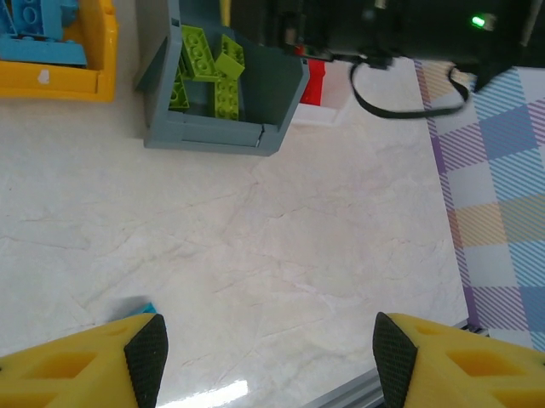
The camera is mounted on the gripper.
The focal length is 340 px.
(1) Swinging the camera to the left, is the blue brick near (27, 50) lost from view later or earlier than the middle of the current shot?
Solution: later
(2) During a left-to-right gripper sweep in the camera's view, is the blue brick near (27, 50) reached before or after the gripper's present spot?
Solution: before
